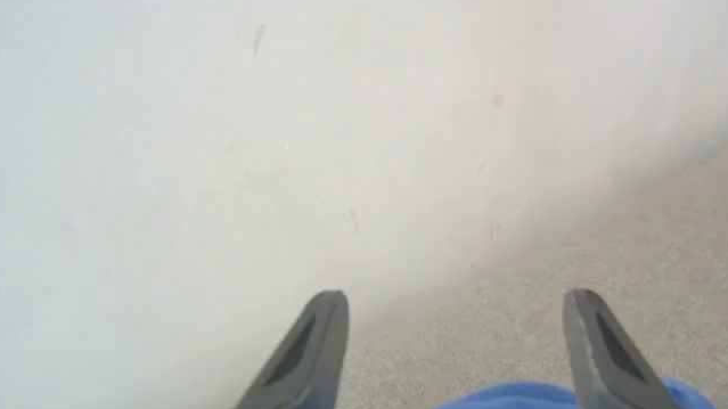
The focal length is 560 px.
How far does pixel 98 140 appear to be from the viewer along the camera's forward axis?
304mm

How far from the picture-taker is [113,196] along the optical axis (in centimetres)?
31.9

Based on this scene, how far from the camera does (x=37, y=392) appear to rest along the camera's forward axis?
0.356 meters

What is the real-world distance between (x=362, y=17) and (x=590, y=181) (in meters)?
0.267

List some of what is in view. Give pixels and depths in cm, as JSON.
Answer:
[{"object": "white wall", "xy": [91, 57], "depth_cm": 28.5}]

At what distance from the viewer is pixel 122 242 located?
0.334 metres

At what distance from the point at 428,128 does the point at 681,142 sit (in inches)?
11.73

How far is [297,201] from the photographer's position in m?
0.367

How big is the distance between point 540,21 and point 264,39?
0.185 m

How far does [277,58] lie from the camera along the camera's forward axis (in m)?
0.318

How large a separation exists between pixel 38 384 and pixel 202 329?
0.090 m

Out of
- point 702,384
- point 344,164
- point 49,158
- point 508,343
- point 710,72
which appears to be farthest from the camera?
point 710,72

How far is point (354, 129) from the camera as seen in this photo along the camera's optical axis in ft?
1.176

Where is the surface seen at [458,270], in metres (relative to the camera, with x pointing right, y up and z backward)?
(0.078, -0.056, -0.460)

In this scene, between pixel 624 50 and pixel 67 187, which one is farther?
pixel 624 50

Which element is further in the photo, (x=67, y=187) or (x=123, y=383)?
(x=123, y=383)

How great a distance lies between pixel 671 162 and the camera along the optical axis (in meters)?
0.519

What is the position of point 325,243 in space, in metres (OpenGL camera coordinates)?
(-0.025, -0.027, -0.390)
